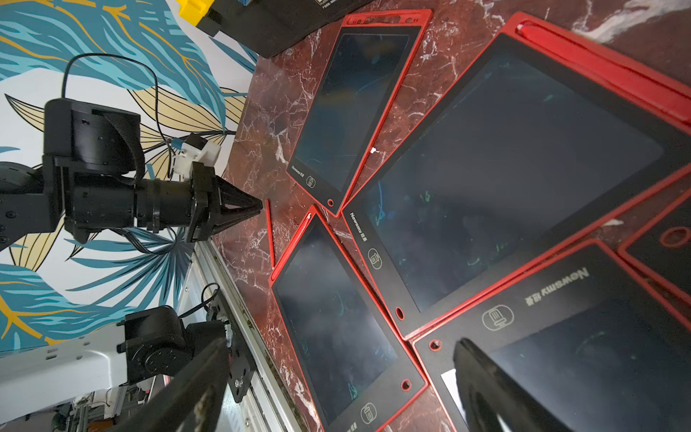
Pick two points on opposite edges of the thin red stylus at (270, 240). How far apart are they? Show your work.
Physical span ≈ 11.1 cm
Opposite edges: (266, 199), (273, 268)
Span in pixels = sqrt((273 - 266)^2 + (268 - 199)^2) = 69 px
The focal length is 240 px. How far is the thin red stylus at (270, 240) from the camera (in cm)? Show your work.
Distance from the camera = focal length * physical span / span in pixels = 240 * 11.1 / 69 = 38.6 cm
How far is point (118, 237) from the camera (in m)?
0.545
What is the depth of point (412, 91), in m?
0.246
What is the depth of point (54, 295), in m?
0.513
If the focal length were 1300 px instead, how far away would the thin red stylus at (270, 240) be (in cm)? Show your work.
Distance from the camera = focal length * physical span / span in pixels = 1300 * 11.1 / 69 = 209.1 cm
